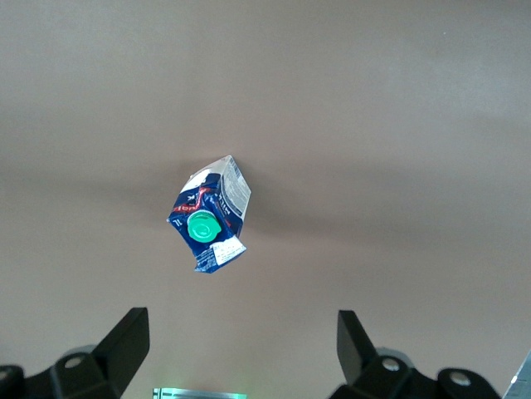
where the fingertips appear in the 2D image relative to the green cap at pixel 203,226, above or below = Below
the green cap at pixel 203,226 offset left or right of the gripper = 55 millimetres to the left
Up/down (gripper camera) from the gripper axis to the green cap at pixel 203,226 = Up
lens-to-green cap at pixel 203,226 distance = 341 millimetres
